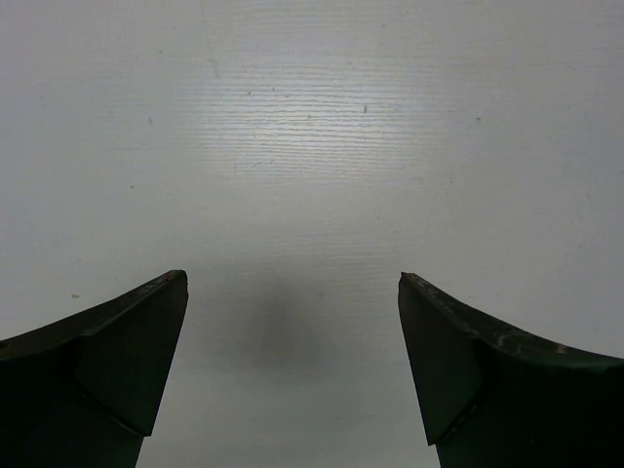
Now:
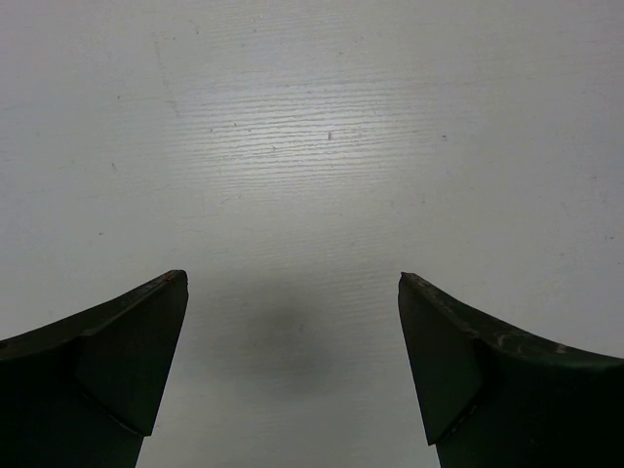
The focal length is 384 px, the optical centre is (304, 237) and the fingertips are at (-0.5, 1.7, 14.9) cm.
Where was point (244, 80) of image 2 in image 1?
[286, 45]
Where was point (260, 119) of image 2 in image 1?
[299, 86]
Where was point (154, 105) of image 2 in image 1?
[195, 63]
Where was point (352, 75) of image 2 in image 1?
[393, 49]
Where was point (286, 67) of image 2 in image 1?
[328, 36]
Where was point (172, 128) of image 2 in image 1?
[210, 87]
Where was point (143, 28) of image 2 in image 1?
out of view
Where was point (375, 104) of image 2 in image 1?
[414, 81]
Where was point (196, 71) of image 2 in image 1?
[240, 32]
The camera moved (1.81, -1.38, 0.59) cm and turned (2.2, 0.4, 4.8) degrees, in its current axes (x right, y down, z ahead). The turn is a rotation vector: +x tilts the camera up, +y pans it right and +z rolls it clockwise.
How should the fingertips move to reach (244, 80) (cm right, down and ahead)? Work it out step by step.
Match in image 1: (286, 45)
Lens distortion: small
Corrected for the turn = (286, 45) rotated by (-2.2, -0.4, -4.8) degrees = (269, 65)
Parallax in x = 269 - 244 = 25 px
Pixels from centre = 269 - 304 = -35 px
Depth = (focal length * move right - pixels from centre * move ahead) / parallax = (384 * 1.81 - (-35) * 0.59) / 25 = (695.04 - (-20.65)) / 25 = 715.69 / 25 = 28.6 cm
Right of the camera = (x - centre x) * depth / focal length = (244 - 304) * 28.6 / 384 = -4.5 cm
Down from the camera = (y - centre y) * depth / focal length = (80 - 237) * 28.6 / 384 = -11.7 cm
Offset = (right, down, depth) - fingertips = (-4.5, -11.7, 28.6) - (-0.5, 1.7, 14.9) = (-4.0, -13.4, 13.7) cm
Between the fingers? no
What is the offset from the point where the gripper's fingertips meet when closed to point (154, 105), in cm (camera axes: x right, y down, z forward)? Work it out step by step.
Match in image 1: (195, 63)
Lens distortion: small
Corrected for the turn = (195, 63) rotated by (-2.2, -0.4, -4.8) degrees = (180, 90)
Parallax in x = 180 - 154 = 26 px
Pixels from centre = 180 - 304 = -124 px
Depth = (focal length * move right - pixels from centre * move ahead) / parallax = (384 * 1.81 - (-124) * 0.59) / 26 = (695.04 - (-73.16)) / 26 = 768.2 / 26 = 29.5 cm
Right of the camera = (x - centre x) * depth / focal length = (154 - 304) * 29.5 / 384 = -11.5 cm
Down from the camera = (y - centre y) * depth / focal length = (105 - 237) * 29.5 / 384 = -10.1 cm
Offset = (right, down, depth) - fingertips = (-11.5, -10.1, 29.5) - (-0.5, 1.7, 14.9) = (-11.0, -11.8, 14.6) cm
Between the fingers? no
